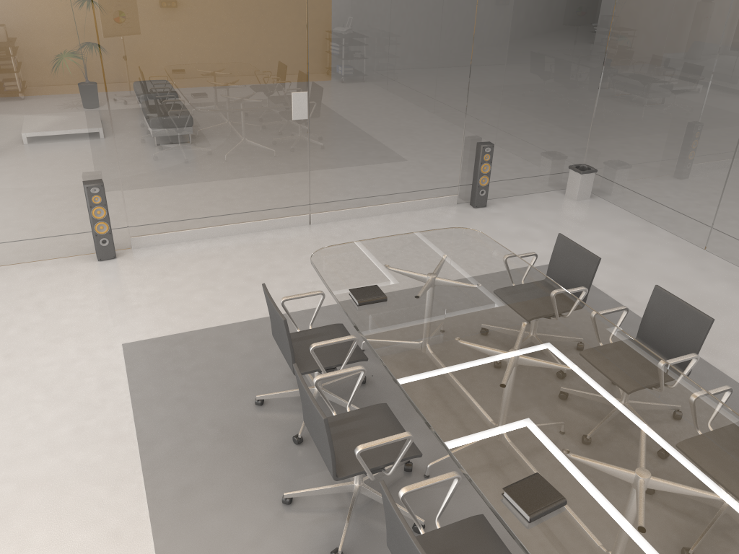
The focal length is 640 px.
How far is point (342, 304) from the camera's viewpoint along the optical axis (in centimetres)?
368

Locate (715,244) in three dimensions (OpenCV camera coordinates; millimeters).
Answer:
(3309, -314, 6121)

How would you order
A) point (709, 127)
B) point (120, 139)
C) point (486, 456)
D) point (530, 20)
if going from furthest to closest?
point (530, 20) > point (709, 127) > point (120, 139) > point (486, 456)

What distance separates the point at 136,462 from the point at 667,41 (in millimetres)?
6007

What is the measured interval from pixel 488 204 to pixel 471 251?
2903 mm

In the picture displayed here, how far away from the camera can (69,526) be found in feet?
10.3

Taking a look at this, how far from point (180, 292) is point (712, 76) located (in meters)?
5.12

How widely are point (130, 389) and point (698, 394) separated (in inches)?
128

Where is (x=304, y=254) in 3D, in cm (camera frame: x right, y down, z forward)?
(-59, -21, 587)

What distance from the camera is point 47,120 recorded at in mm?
5115

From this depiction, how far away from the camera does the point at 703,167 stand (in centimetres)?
610

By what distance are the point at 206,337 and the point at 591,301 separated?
3.08m

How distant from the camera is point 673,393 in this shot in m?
3.05

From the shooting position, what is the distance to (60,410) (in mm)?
3878

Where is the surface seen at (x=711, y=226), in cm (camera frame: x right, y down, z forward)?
(327, -48, 613)

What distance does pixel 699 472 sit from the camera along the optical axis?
2.60 meters

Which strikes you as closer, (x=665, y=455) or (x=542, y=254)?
(x=665, y=455)

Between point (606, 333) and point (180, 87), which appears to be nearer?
point (606, 333)

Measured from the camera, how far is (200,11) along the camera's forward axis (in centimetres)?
519

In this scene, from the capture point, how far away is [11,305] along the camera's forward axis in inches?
194

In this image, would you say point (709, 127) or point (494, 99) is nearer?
point (709, 127)

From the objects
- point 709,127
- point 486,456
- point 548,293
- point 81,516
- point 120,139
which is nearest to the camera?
point 486,456

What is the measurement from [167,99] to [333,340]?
10.0ft
